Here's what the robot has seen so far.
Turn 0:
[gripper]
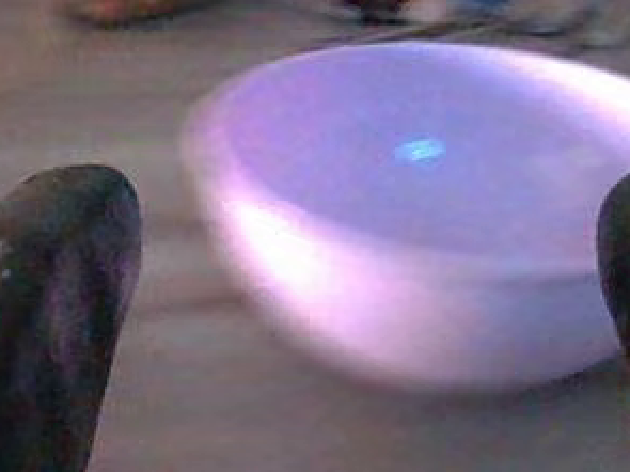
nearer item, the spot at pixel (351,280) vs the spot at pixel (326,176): spot at pixel (351,280)
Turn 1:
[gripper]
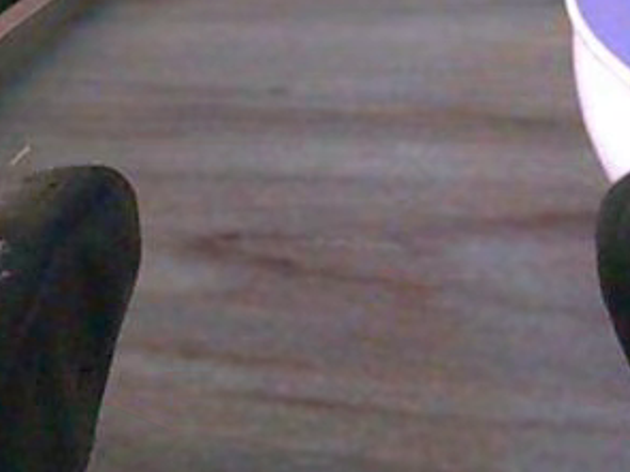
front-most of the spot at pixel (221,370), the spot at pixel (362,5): spot at pixel (221,370)
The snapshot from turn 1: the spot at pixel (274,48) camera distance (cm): 30
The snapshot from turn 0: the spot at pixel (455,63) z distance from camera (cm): 28
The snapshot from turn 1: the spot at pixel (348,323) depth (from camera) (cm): 19
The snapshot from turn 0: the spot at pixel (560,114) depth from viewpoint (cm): 27
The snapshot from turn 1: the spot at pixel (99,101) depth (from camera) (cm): 27
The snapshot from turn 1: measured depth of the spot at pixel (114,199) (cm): 9
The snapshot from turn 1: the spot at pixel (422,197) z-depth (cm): 22
